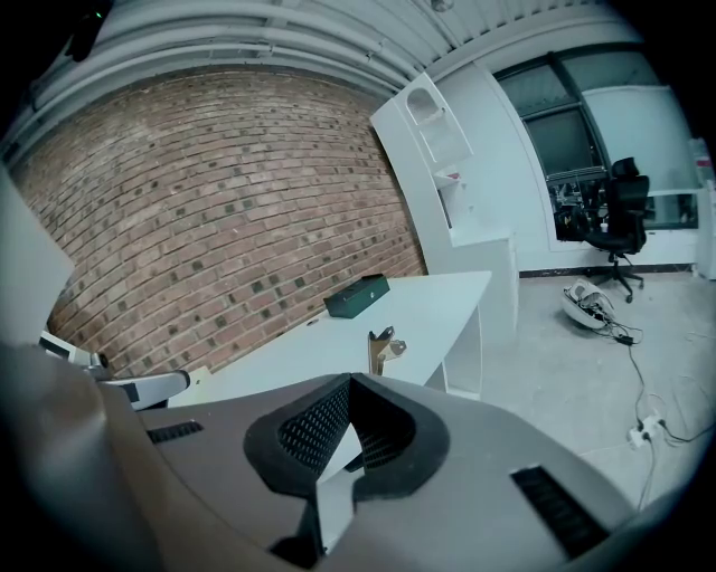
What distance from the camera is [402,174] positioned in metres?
1.071

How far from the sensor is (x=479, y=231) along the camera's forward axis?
1482mm

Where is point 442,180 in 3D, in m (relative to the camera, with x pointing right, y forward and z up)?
(0.728, 1.158, 0.907)

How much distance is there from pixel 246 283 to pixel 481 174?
2.407m

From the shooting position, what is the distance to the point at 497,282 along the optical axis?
907 millimetres

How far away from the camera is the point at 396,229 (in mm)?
1180

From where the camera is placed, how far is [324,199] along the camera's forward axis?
846 millimetres

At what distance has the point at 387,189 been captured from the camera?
1146mm

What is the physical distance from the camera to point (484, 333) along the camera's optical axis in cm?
109.1

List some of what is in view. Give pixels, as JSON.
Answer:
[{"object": "clip", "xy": [385, 346]}]

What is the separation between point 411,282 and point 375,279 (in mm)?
168

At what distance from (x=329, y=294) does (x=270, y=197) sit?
55.2 cm

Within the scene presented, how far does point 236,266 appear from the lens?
606mm

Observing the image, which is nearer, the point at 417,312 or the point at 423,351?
the point at 423,351

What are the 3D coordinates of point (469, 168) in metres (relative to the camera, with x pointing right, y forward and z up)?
(1.292, 1.437, 1.373)

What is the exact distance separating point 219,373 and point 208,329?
0.588 ft

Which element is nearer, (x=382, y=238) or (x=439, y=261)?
(x=382, y=238)

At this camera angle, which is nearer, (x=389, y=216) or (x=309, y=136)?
(x=309, y=136)
